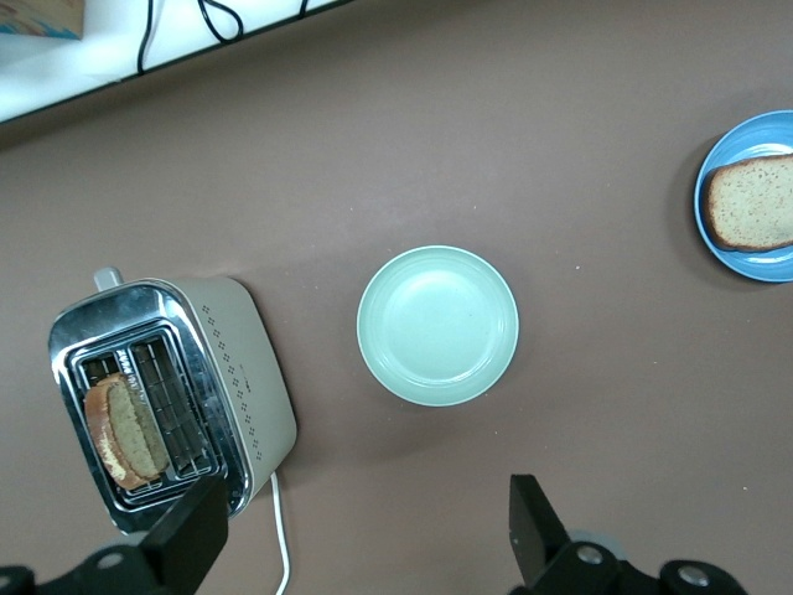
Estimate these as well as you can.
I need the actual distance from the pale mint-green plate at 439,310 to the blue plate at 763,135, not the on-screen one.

439 mm

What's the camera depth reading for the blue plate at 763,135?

567 mm

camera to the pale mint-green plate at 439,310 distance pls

604 mm

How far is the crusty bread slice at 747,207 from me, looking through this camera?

561 mm

